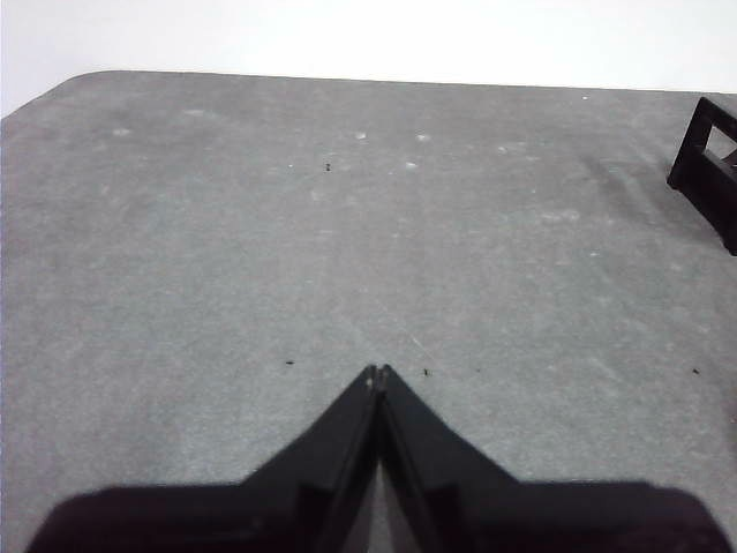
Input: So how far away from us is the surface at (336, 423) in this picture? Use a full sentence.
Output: Seen from the camera, the surface at (336, 423) lies at a depth of 9.8 cm.
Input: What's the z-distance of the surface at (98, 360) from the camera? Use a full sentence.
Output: The camera sees the surface at (98, 360) at a depth of 28.2 cm.
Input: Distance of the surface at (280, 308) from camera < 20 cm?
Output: nope
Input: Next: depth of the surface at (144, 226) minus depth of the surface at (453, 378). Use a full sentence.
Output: Depth-wise, the surface at (144, 226) exceeds the surface at (453, 378) by 11.2 cm.
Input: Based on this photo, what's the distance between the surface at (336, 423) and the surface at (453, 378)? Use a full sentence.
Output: From the surface at (336, 423) to the surface at (453, 378) it is 18.9 cm.
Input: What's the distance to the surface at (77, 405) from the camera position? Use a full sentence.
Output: The distance from the camera to the surface at (77, 405) is 25.8 cm.
